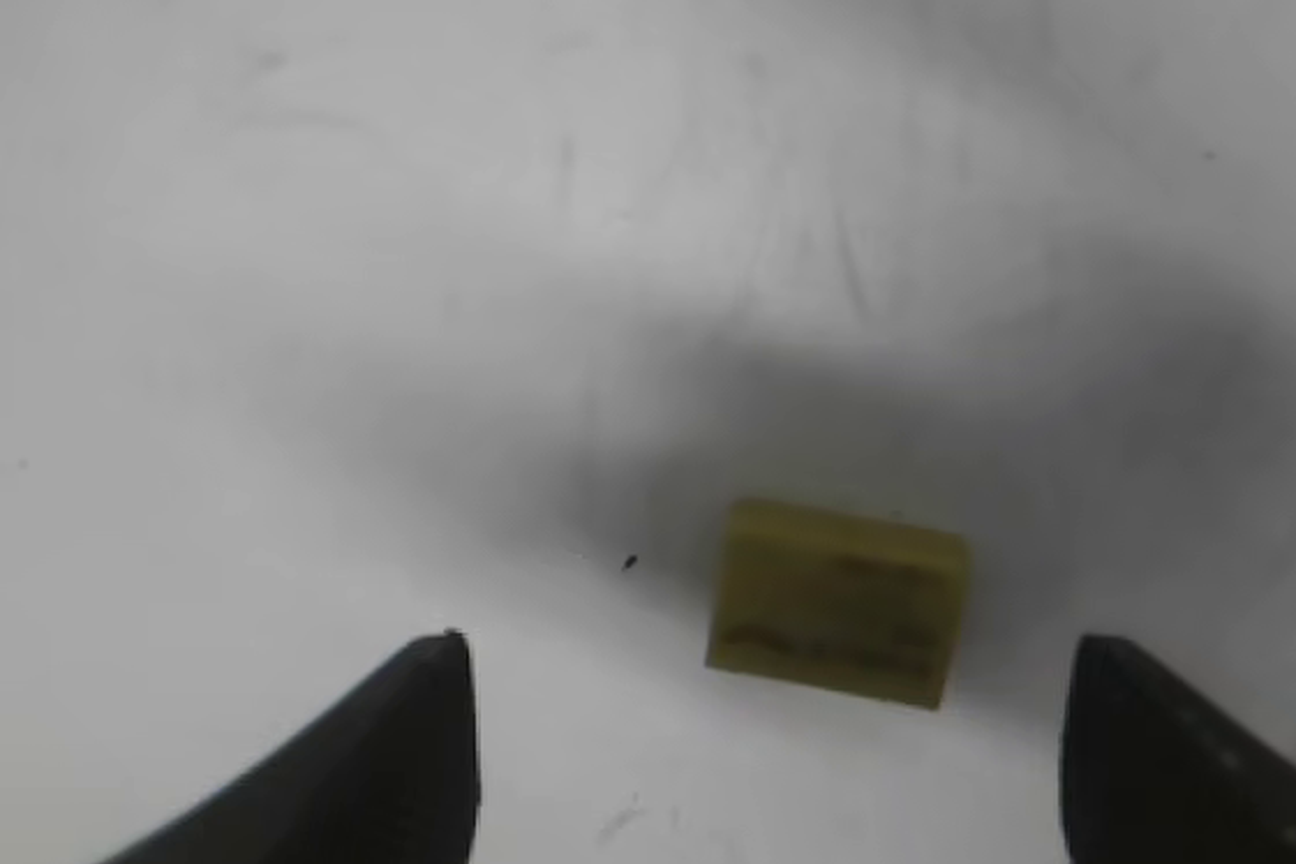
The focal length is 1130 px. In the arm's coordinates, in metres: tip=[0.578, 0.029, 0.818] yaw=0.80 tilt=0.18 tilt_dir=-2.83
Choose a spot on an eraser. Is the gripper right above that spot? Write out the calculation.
Eraser: at (837, 601)
Spot straight below the gripper: (796, 630)
Error right in the picture ≈ 0.004 m
Error up in the picture ≈ 0.004 m
Picture right, in the arm's axes = (cos(yaw), sin(yaw)) = (cos(0.80), sin(0.80)) = (0.697, 0.717)
Picture up, in the arm's axes = (-sin(yaw), cos(yaw)) = (-0.717, 0.697)
Move = error right × picture right + error up × picture up = 0.004 × (0.697, 0.717) + 0.004 × (-0.717, 0.697) = (0.000, 0.006) m
Goal = tip + move = (0.578, 0.029) + (0.000, 0.006) = (0.578, 0.035) m
Length of the move = √(0.000² + 0.006²) = 0.006 m
Lined up (within 0.02 m)? 0.006 < 0.02, so yes
